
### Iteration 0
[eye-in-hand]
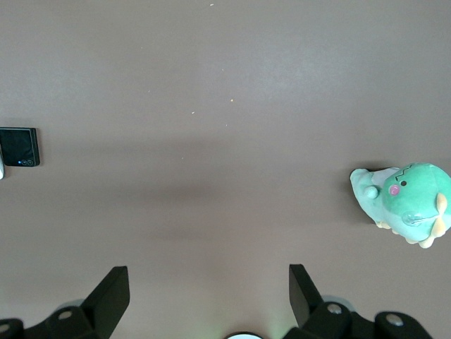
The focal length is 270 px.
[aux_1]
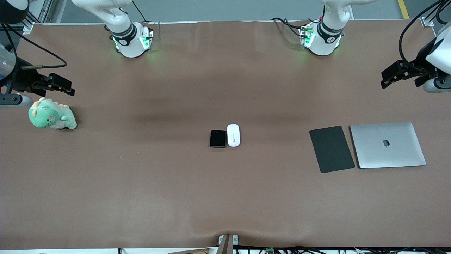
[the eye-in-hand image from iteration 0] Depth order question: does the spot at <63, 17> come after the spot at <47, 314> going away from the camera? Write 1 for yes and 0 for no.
0
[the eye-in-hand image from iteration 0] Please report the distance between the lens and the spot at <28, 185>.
Roughly 61.4 cm.

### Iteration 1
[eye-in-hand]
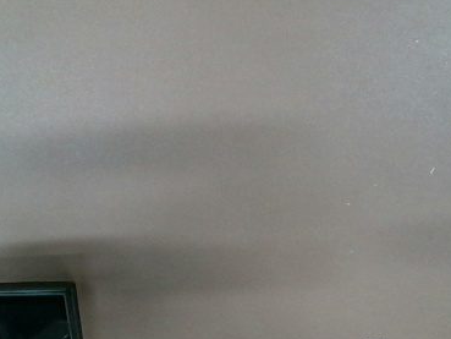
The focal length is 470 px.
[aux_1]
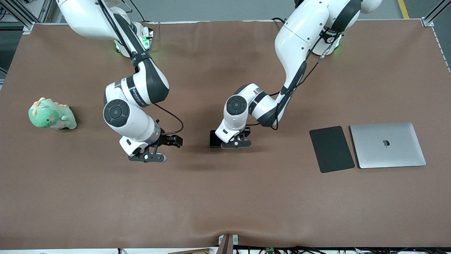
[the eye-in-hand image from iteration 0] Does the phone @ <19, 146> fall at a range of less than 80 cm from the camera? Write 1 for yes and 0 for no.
1
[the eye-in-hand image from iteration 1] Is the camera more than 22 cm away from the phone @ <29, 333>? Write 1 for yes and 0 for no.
1
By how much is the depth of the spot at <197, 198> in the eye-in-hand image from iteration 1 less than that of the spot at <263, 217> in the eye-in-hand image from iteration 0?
27.5 cm.
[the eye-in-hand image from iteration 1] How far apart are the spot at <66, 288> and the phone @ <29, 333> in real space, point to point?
Roughly 4.4 cm.
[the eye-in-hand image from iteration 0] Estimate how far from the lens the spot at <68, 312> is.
Roughly 10.5 cm.
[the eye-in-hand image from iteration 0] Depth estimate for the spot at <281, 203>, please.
Roughly 59.5 cm.
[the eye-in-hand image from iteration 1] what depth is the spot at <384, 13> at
Roughly 29.1 cm.
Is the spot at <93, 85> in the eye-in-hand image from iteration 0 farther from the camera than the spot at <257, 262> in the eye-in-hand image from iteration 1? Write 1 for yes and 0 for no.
1
